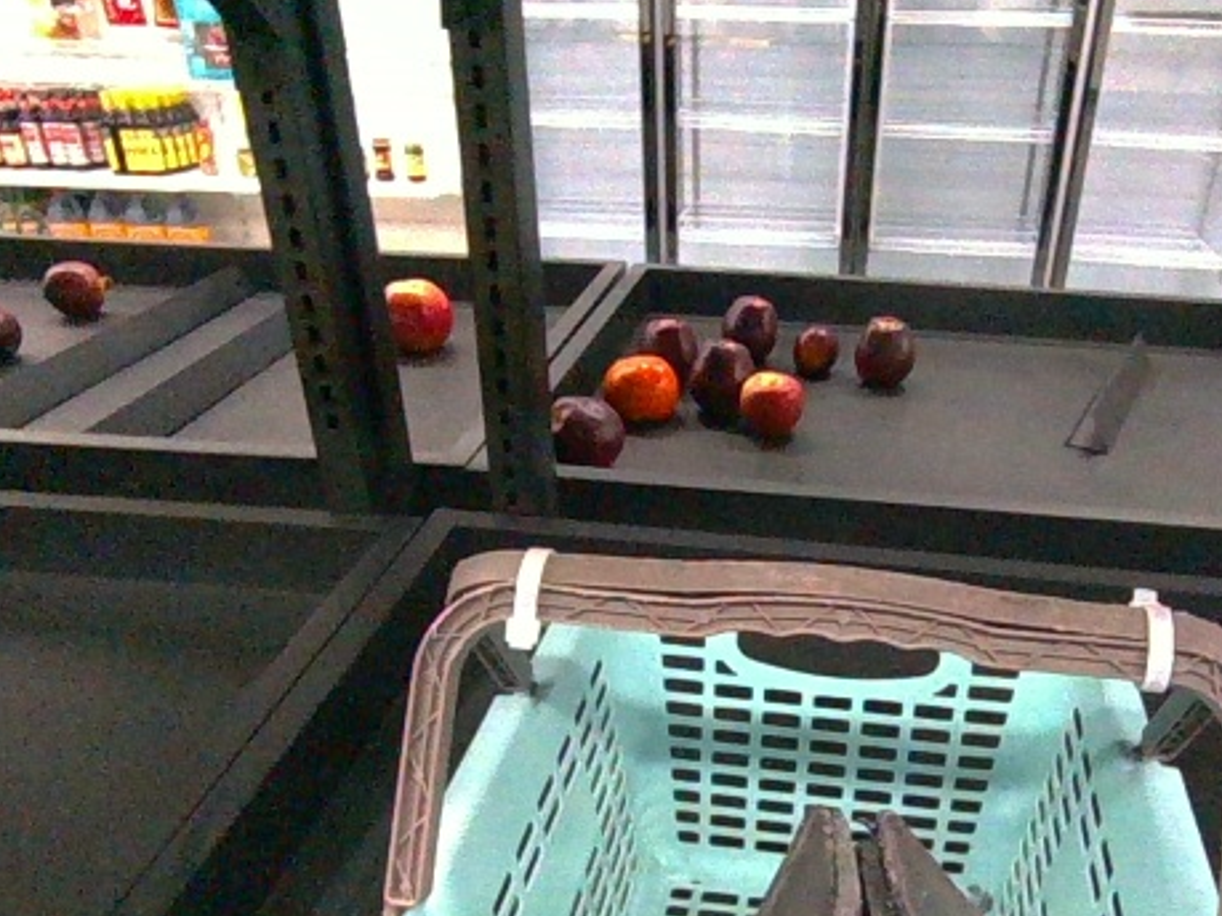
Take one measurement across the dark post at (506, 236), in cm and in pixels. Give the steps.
True size ≈ 5.1 cm
Endpoints: (468, 240), (537, 234)
Size in the image = √((537 - 468)² + (240 - 234)²) = 69 px
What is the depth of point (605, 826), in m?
0.560
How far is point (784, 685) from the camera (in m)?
0.580
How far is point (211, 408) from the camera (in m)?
1.288
